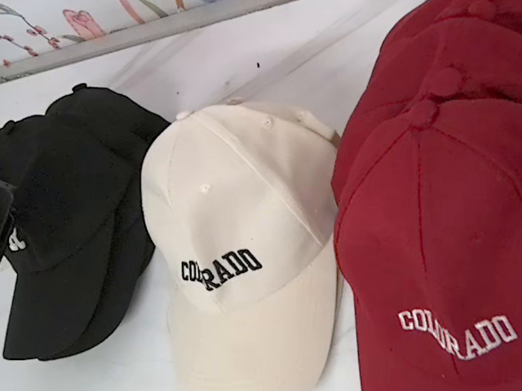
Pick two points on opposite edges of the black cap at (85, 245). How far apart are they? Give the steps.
True span ≈ 24.3 cm
Edges: (64, 96), (99, 341)
Apparent span = √((99 − 64)² + (341 − 96)²) = 247 px
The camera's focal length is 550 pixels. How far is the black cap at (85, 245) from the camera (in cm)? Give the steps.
Depth = focal length × true span ÷ apparent span = 550 × 24.3 ÷ 247 = 54.1 cm
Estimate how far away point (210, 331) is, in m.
0.433
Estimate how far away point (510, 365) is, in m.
0.302
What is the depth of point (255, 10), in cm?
60.1
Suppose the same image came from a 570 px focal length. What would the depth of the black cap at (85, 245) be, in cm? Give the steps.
Depth = focal length × true span ÷ apparent span = 570 × 24.3 ÷ 247 = 56.1 cm
